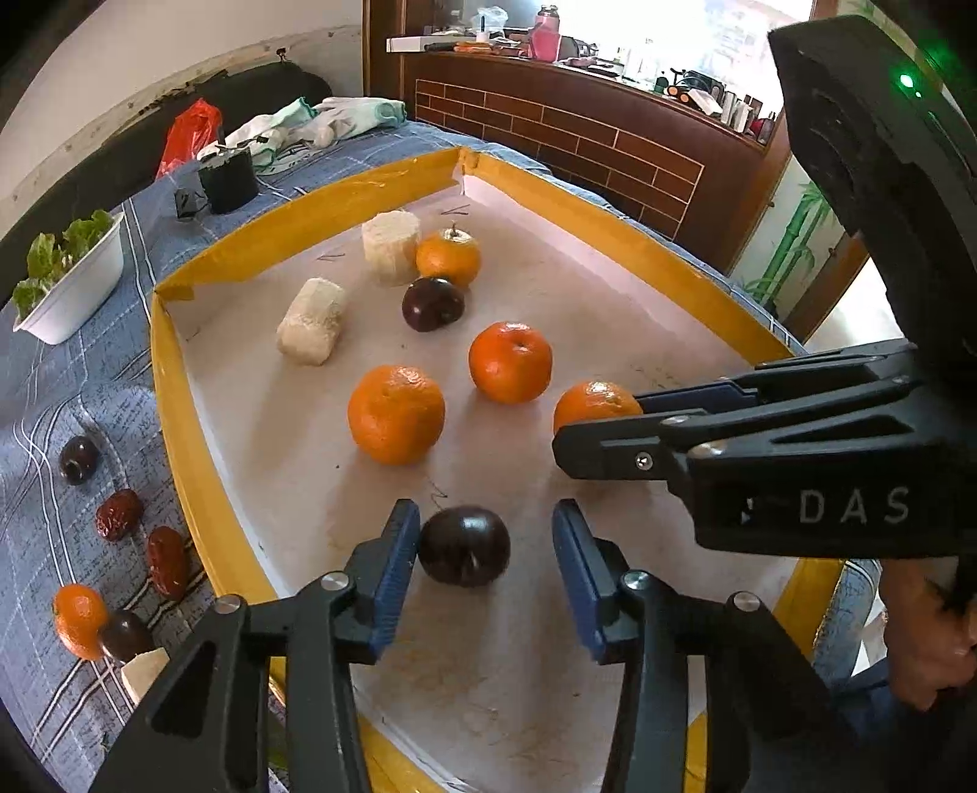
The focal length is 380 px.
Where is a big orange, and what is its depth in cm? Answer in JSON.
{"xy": [588, 400], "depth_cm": 13.5}
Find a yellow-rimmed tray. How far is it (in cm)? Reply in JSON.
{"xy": [486, 695], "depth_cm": 10.2}
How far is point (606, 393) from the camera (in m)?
0.136
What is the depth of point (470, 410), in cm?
15.9
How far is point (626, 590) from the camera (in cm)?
7.0
